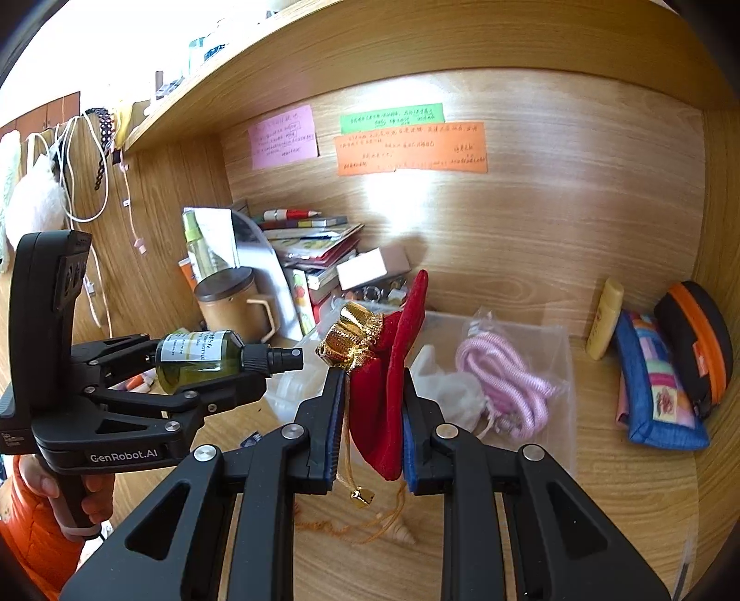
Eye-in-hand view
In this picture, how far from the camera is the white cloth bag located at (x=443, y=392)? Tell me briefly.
About 8.5 inches from the camera.
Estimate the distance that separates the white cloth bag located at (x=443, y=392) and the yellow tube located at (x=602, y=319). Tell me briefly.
roughly 9.0 inches
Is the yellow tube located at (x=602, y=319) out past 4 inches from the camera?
Yes.
